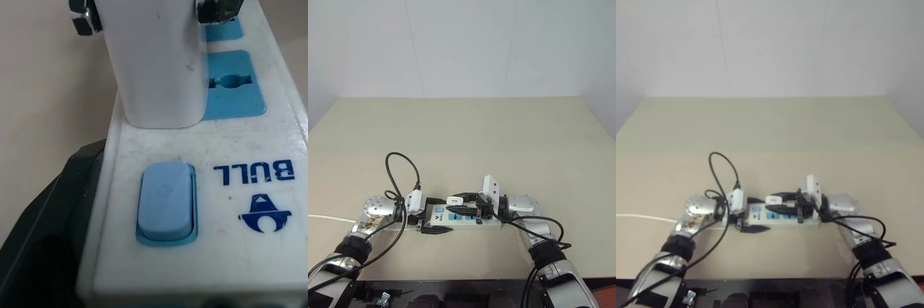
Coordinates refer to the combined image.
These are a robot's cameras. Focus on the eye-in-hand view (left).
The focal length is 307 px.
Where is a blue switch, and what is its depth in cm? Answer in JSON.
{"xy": [167, 201], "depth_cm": 6.5}
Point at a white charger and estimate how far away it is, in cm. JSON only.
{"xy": [150, 28], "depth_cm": 6.5}
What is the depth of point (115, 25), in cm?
6.5
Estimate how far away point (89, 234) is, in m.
0.064
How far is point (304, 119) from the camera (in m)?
0.082
